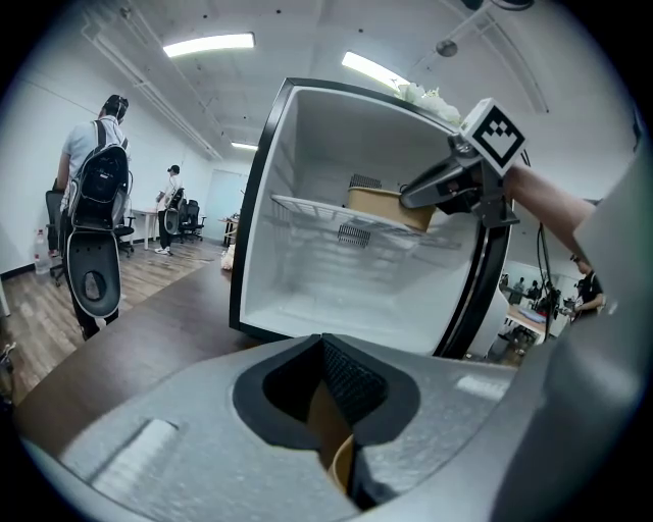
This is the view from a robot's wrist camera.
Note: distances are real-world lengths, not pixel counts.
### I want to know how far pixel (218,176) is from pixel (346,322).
549.7 cm

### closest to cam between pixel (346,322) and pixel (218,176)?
Pixel (346,322)

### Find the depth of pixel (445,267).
27.0 cm

